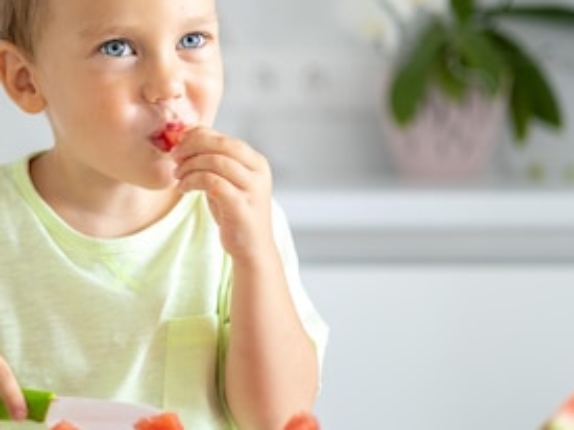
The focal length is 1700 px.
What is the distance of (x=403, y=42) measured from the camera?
10.1 feet

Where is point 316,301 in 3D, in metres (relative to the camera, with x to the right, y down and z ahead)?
(0.04, 0.13, 2.54)

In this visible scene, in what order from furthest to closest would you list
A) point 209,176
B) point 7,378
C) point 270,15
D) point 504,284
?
point 270,15, point 504,284, point 209,176, point 7,378

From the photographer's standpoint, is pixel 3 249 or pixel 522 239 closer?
pixel 3 249

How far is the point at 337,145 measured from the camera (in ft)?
10.1

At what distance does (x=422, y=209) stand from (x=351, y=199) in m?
0.11

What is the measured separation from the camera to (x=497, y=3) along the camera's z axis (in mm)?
3106

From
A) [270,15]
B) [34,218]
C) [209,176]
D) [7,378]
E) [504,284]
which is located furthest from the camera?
[270,15]

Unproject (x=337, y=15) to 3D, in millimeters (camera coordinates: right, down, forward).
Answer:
(90, -356, 3039)

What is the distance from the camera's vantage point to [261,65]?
3.07 metres

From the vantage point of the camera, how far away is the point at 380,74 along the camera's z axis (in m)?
3.10

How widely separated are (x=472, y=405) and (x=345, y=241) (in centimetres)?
32

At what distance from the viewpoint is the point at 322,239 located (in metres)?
2.58

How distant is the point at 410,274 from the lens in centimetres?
257

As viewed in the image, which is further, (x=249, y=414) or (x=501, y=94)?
(x=501, y=94)

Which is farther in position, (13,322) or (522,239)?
(522,239)

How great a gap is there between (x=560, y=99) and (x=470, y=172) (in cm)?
29

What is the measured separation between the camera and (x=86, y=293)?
58.7 inches

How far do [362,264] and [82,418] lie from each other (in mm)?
1518

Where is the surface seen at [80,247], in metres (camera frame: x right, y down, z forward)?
(-0.18, 0.03, 1.51)

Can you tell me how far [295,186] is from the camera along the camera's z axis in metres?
2.84

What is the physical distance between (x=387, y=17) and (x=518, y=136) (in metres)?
0.32

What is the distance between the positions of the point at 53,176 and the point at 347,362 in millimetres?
1081
